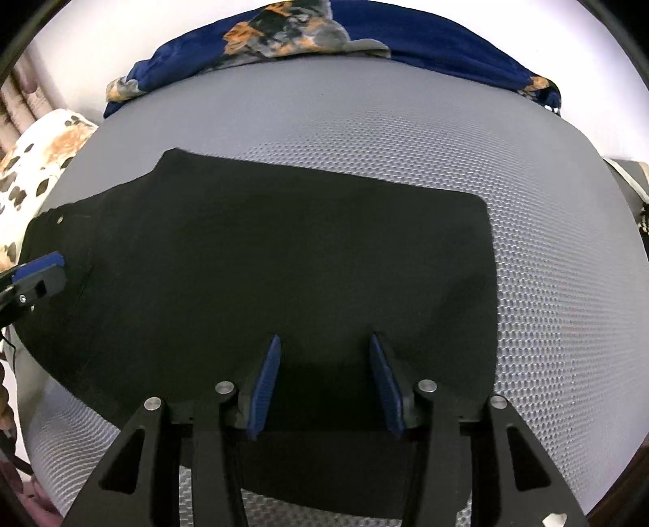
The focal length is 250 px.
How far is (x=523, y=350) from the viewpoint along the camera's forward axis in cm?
11.9

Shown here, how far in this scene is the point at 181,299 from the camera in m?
0.141

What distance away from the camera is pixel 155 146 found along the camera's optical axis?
0.781ft

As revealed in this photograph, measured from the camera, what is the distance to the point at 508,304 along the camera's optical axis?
133 millimetres

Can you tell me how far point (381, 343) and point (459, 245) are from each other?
0.282ft

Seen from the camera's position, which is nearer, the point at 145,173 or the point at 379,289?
the point at 379,289

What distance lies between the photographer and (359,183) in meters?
0.169

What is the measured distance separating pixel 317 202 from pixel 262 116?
157 mm

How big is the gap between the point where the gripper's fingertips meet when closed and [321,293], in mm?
28

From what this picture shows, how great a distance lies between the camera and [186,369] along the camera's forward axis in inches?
4.91

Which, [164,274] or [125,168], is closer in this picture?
[164,274]

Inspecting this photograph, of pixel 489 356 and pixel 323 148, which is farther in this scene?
pixel 323 148

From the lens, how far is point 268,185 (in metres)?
0.172

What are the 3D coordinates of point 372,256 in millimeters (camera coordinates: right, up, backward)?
(29, 11, -143)

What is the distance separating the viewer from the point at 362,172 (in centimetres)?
18.2

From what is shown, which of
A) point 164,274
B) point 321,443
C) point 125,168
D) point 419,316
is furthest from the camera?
point 125,168

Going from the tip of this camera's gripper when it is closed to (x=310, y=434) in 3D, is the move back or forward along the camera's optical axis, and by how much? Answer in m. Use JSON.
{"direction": "back", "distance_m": 0.022}

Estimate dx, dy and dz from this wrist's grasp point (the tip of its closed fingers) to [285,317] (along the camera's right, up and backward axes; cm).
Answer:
(-2.2, 1.4, -0.4)

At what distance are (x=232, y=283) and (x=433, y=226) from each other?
13.1 cm

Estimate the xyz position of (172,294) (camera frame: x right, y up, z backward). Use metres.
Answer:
(-0.099, -0.012, -0.143)

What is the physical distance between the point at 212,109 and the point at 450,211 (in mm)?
312

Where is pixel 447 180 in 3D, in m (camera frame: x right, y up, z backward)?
(0.101, 0.078, -0.176)

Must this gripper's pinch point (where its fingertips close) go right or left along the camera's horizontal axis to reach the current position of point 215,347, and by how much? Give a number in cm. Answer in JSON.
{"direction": "left", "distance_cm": 6.2}

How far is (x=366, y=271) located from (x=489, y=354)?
8.9cm

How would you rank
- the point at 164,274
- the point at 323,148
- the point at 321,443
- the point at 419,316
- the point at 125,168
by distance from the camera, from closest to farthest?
the point at 321,443 < the point at 419,316 < the point at 164,274 < the point at 323,148 < the point at 125,168

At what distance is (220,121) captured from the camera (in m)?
0.238
